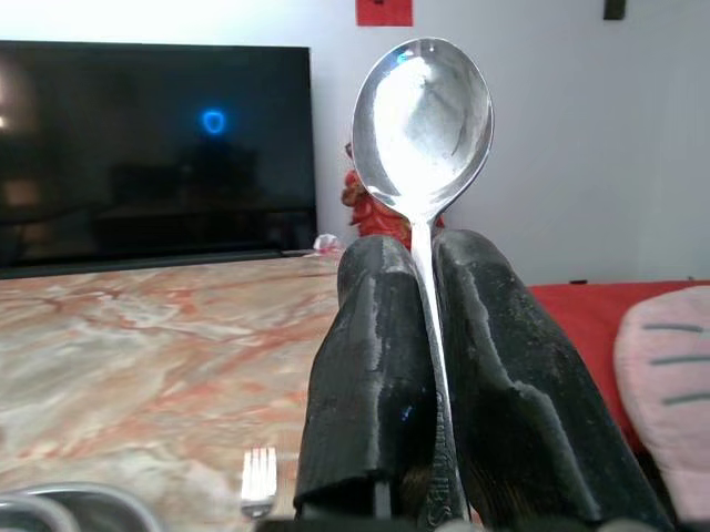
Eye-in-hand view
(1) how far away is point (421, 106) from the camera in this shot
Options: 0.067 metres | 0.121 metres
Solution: 0.121 metres
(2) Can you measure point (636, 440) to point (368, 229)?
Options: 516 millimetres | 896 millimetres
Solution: 896 millimetres
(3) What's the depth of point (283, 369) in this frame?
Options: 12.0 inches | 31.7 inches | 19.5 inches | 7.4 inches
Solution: 19.5 inches
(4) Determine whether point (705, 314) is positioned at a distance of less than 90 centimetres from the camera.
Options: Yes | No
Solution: Yes
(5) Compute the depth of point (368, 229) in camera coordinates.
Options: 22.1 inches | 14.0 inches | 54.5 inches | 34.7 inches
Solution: 54.5 inches
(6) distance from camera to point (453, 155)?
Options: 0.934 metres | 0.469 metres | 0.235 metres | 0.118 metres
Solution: 0.118 metres
